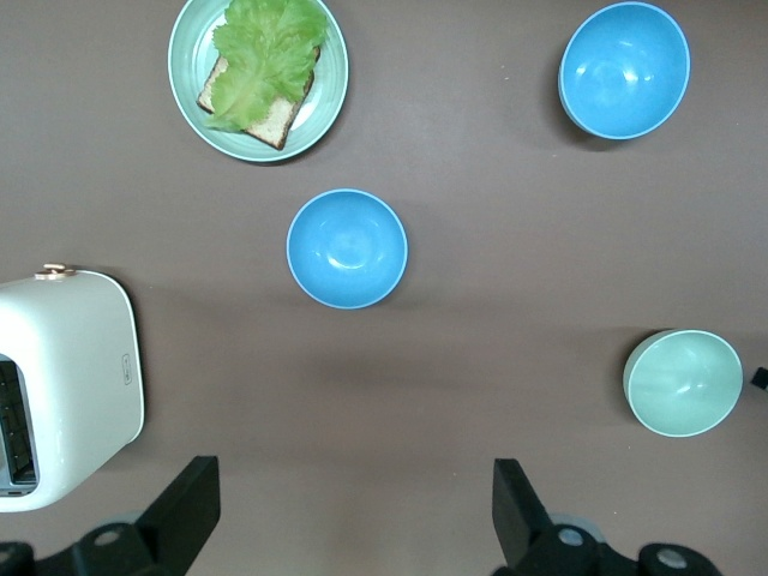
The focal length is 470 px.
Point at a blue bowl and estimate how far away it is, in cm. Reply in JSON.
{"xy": [625, 66], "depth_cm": 51.8}
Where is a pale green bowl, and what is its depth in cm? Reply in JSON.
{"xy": [684, 377], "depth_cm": 58.6}
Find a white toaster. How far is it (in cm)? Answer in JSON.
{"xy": [70, 369], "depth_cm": 46.4}
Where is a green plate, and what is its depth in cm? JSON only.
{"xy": [193, 53], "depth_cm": 52.1}
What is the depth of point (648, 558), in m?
0.096
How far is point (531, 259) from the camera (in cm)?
56.9
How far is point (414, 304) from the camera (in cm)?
58.2
